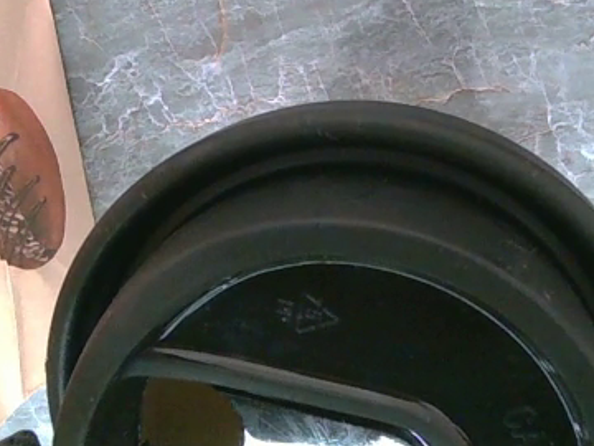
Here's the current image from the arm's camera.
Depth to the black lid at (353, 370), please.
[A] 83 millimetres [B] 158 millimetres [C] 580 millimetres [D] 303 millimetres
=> [A] 83 millimetres
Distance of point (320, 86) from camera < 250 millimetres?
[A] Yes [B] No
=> [A] Yes
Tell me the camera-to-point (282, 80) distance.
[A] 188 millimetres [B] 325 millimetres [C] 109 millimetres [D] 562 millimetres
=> [A] 188 millimetres
